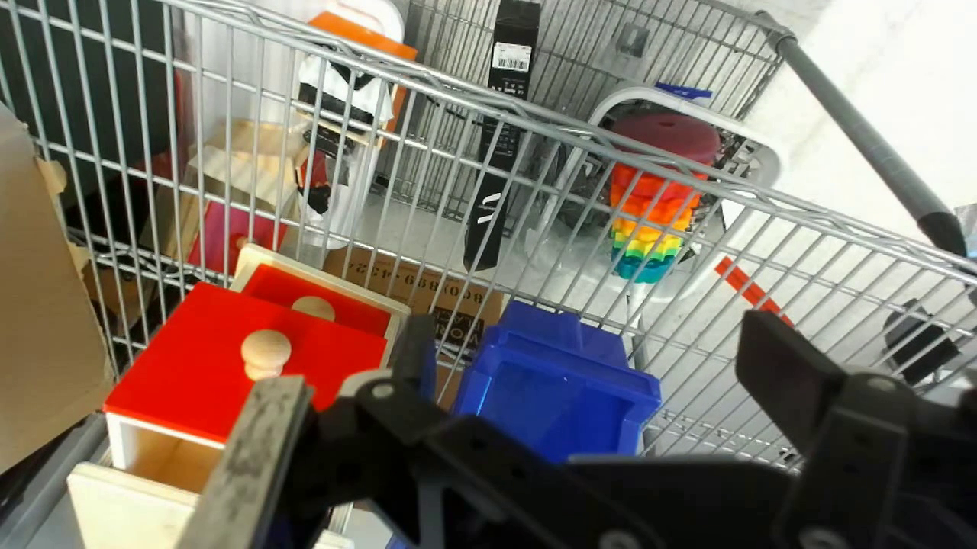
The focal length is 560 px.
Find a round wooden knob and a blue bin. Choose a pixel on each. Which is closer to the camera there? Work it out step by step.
Round wooden knob: pixel (266, 348), depth ≈ 28.1 cm
Blue bin: pixel (534, 349), depth ≈ 39.8 cm
Comparison: 28.1 < 39.8
Closer: round wooden knob
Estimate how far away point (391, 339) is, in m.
0.47
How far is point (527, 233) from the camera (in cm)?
100.7
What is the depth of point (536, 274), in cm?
104.8
